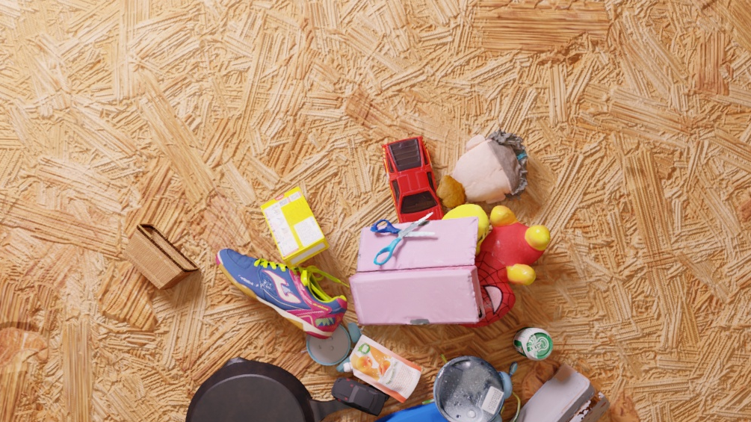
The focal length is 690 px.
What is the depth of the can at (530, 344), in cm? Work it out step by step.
Edges: (513, 343), (553, 343)
Actual span parallel to the image plane ≈ 6.8 cm
Span in the image = 553 - 513 = 40 px
Depth = focal length · actual span / span in the image = 690 · 6.8 / 40 = 117.3 cm
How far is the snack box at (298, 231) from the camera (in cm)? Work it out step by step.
Edges: (278, 196), (309, 258)
Actual span parallel to the image plane ≈ 11.5 cm
Span in the image = √((309 - 278)² + (258 - 196)²) = 69 px
Depth = focal length · actual span / span in the image = 690 · 11.5 / 69 = 115.0 cm
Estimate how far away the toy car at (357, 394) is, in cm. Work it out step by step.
Edges: (333, 386), (383, 405)
Actual span parallel to the image plane ≈ 9.1 cm
Span in the image = √((383 - 333)² + (405 - 386)²) = 53 px
Depth = focal length · actual span / span in the image = 690 · 9.1 / 53 = 118.5 cm
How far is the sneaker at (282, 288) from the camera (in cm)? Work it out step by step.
Edges: (220, 249), (341, 322)
Actual span parallel to the image plane ≈ 23.4 cm
Span in the image = √((341 - 220)² + (322 - 249)²) = 141 px
Depth = focal length · actual span / span in the image = 690 · 23.4 / 141 = 114.5 cm
